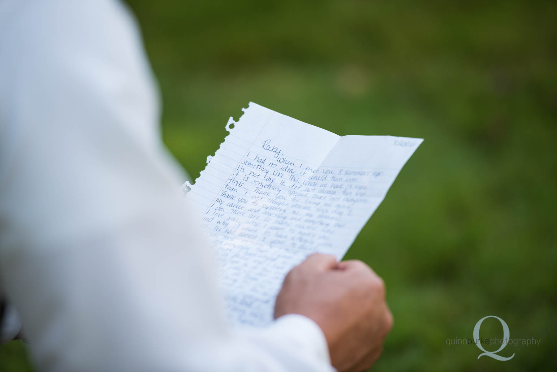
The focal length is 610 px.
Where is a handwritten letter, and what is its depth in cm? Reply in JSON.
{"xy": [287, 201], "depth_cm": 70.3}
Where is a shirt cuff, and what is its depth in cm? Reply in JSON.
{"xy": [304, 335], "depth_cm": 54.9}
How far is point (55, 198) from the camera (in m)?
0.455
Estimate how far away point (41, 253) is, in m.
0.456
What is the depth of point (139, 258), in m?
0.463
